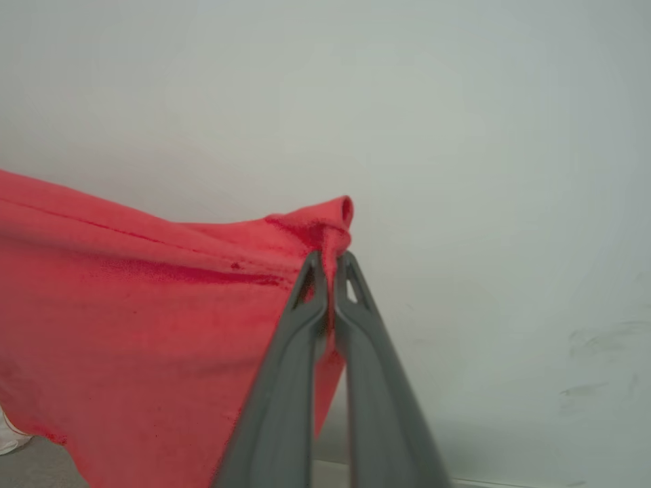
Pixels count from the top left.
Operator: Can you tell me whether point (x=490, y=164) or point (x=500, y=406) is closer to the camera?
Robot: point (x=490, y=164)
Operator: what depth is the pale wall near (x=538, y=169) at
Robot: approx. 266 mm
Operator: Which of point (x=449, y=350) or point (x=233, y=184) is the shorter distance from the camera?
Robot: point (x=233, y=184)
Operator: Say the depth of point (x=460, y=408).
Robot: approx. 450 mm
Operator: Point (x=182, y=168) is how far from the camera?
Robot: approx. 281 mm
